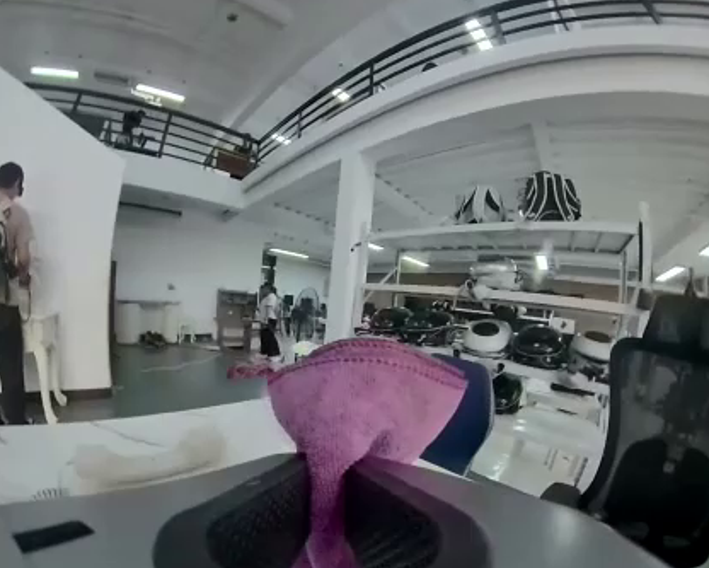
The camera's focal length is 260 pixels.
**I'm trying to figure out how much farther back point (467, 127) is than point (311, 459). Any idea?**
around 5.5 ft

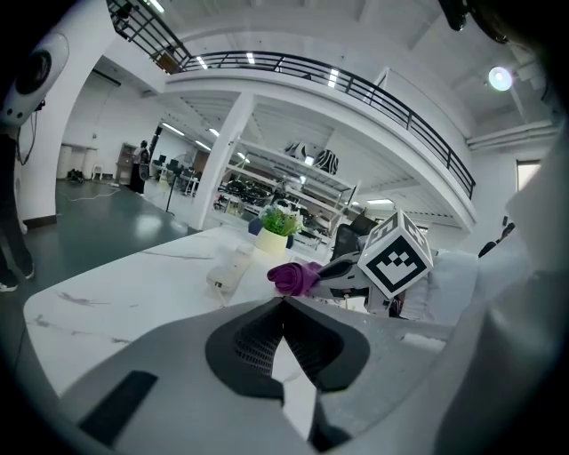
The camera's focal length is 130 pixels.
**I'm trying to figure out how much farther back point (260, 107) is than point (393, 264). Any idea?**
around 6.8 ft

